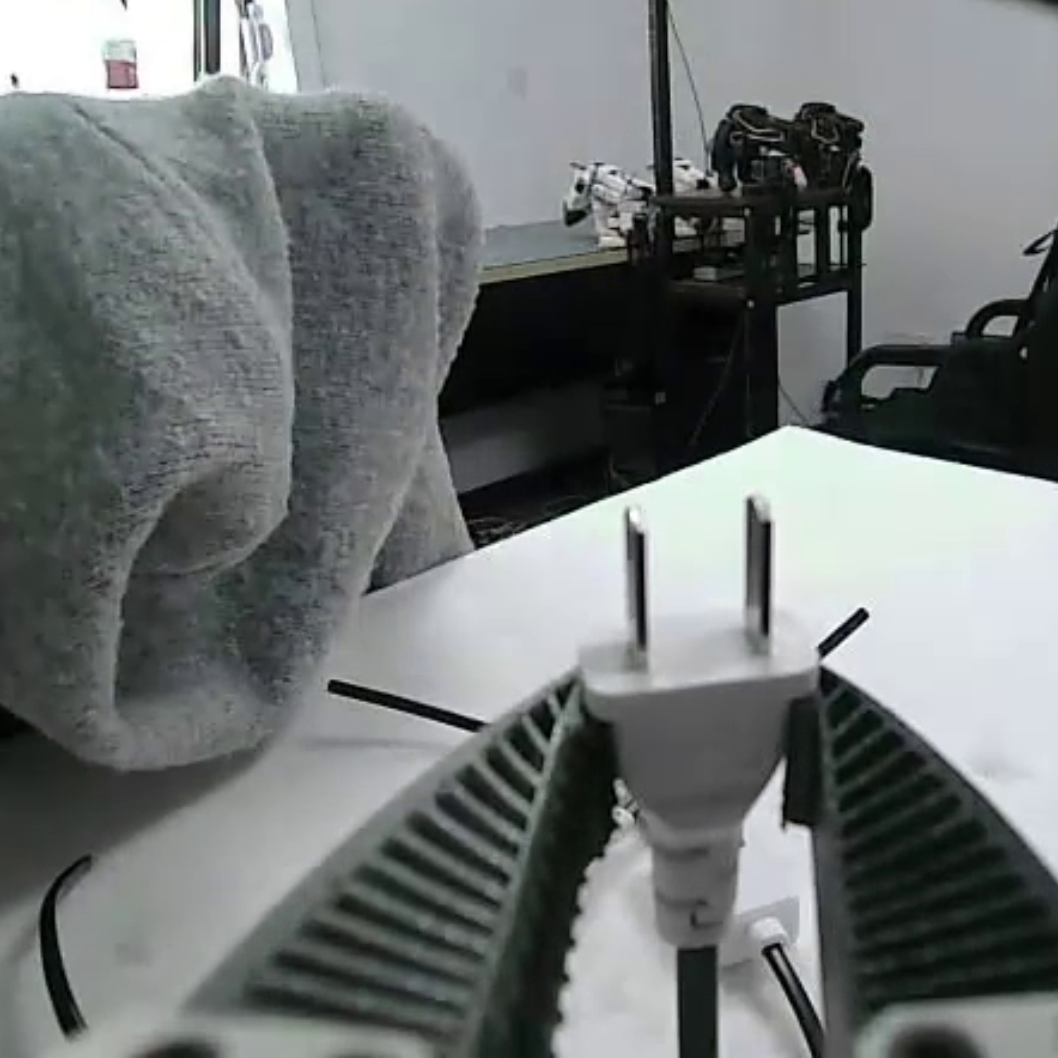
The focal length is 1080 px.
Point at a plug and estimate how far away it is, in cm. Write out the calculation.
Pixel: (695, 692)
Opposite edges: (615, 746), (815, 680)
Apparent size = √((815 − 615)² + (746 − 680)²) = 211 px
True size ≈ 2.3 cm
Depth = focal length × true size ÷ apparent size = 1080 × 2.3 ÷ 211 = 11.8 cm
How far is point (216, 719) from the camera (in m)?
0.38
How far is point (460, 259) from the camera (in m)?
0.49
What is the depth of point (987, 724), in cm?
42.2
